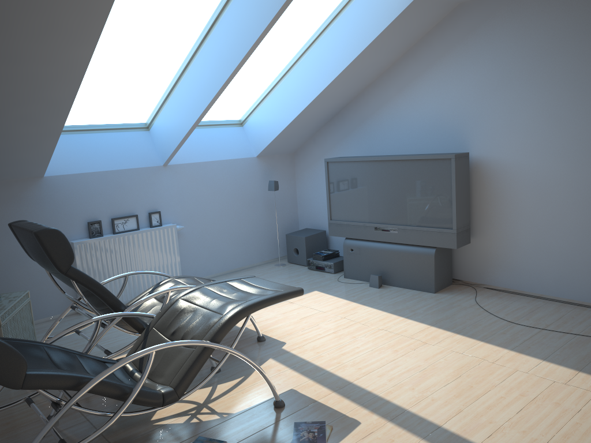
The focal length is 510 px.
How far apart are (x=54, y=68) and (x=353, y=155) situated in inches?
148

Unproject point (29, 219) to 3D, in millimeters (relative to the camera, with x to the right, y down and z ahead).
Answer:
(-2694, -20, 5177)

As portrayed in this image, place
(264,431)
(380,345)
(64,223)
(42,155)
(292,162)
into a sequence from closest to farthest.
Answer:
(264,431)
(380,345)
(42,155)
(64,223)
(292,162)

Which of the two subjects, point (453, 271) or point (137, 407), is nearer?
point (137, 407)

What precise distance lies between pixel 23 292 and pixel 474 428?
12.8 ft

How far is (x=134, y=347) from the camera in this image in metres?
3.36

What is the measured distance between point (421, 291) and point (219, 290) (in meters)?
2.68

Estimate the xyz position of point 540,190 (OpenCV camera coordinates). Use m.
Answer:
(2.32, -0.30, 4.85)

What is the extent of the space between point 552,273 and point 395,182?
1782mm

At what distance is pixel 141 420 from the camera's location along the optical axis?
3264 millimetres

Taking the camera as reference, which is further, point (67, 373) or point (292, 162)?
point (292, 162)

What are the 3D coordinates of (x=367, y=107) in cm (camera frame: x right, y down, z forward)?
(88, -140, 627)

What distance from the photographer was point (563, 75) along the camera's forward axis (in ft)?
14.9

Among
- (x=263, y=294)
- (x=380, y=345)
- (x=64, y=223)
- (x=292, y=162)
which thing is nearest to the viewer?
(x=263, y=294)

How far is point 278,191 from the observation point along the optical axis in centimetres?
728

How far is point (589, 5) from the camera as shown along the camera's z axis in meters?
4.30

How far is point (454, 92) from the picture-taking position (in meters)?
5.36

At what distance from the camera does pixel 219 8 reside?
4.72m

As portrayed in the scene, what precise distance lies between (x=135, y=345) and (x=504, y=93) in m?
4.03

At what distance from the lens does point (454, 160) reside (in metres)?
5.03

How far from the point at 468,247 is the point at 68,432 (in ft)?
13.6

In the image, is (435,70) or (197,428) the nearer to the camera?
(197,428)

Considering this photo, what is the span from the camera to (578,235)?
4656 millimetres
